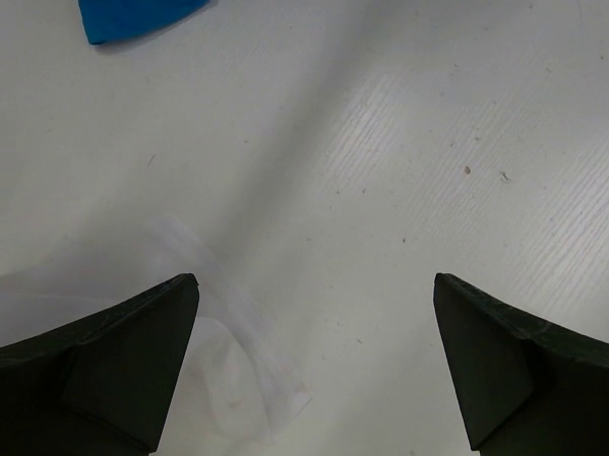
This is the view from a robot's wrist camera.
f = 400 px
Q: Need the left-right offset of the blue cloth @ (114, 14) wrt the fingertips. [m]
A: Left 0.170 metres
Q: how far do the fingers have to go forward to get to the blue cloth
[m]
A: 0.268 metres
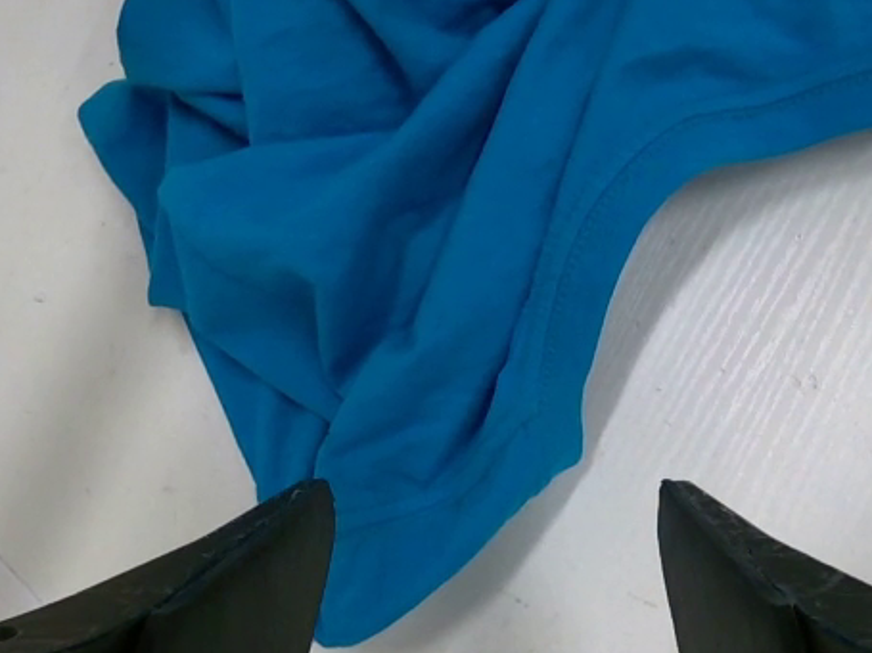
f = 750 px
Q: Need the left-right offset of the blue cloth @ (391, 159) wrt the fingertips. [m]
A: Left 0.030 metres
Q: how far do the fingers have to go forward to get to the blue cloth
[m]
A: 0.111 metres
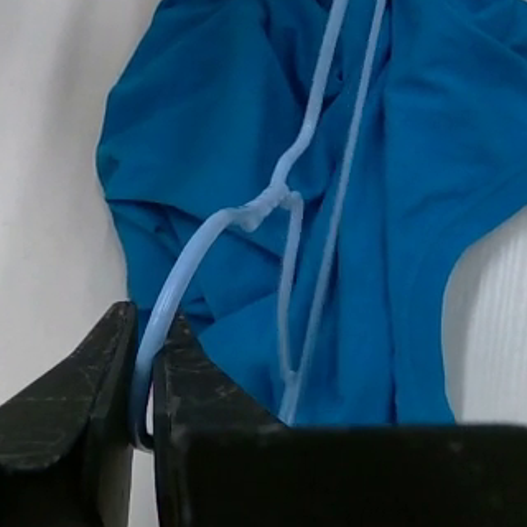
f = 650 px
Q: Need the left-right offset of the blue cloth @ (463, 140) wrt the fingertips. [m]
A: Right 0.166 metres
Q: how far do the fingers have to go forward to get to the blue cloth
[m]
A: 0.181 metres
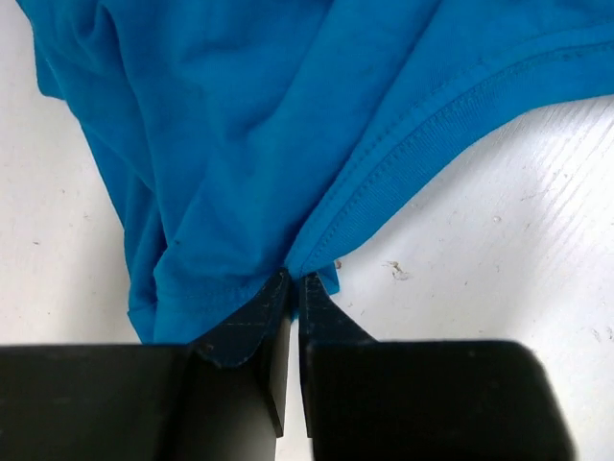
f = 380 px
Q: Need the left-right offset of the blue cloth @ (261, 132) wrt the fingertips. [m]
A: Left 0.012 metres
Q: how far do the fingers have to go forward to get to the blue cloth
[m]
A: 0.037 metres
